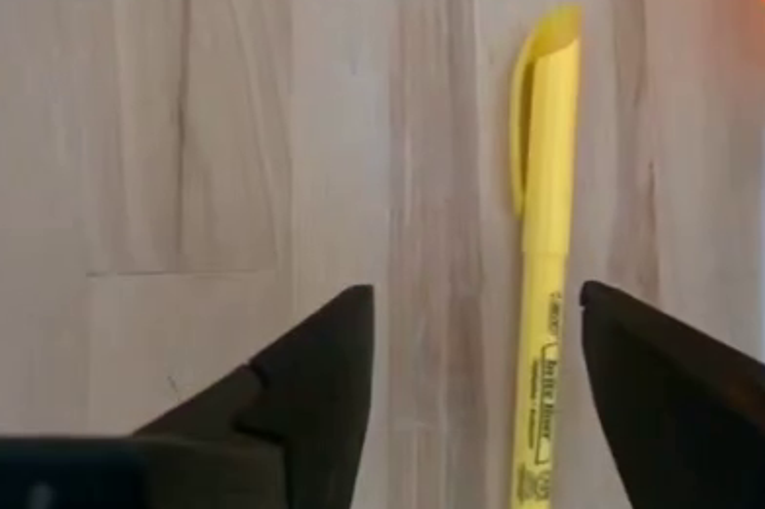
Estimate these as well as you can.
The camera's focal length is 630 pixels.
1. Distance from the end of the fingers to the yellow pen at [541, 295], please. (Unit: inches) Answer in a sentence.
Measured at the fingertips, my distance to the yellow pen at [541, 295] is 1.6 in.
